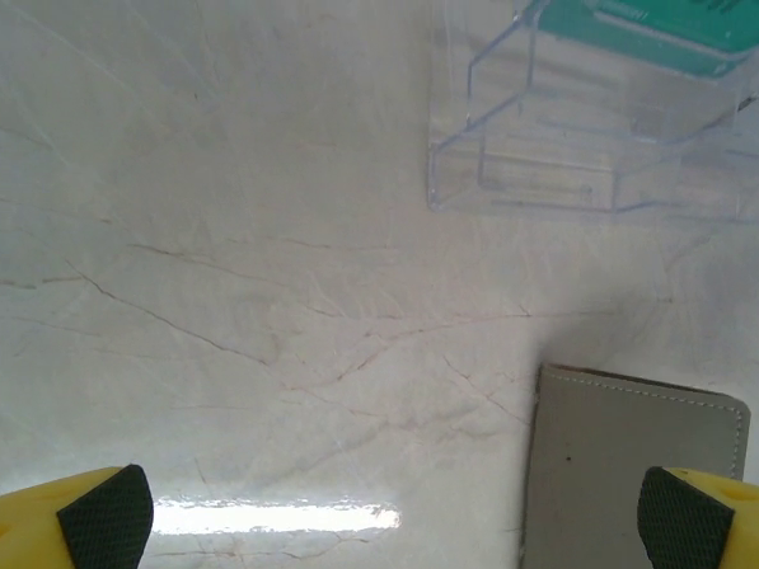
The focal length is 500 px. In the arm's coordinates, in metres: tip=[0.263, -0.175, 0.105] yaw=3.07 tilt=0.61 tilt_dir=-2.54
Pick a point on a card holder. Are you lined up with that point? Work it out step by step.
Card holder: pixel (627, 495)
Where the gripper would land if lowered vertically: (269, 390)
Offset right in the picture ≈ 0.124 m
Offset up in the picture ≈ -0.047 m
Picture right, in the arm's axes = (cos(yaw), sin(yaw)) = (cos(3.07), sin(3.07)) = (-0.997, 0.072)
Picture up, in the arm's axes = (-sin(yaw), cos(yaw)) = (-0.072, -0.997)
Move = offset right * picture right + offset up * picture up = 0.124 * (-0.997, 0.072) + (-0.047) * (-0.072, -0.997) = (-0.120, 0.056) m
Goal = tip + move = (0.263, -0.175) + (-0.120, 0.056) = (0.143, -0.119) m
Length of the move = sqrt((-0.120)^2 + 0.056^2) = 0.132 m
Lined up (within 0.02 m)? 0.132 >= 0.02, so no
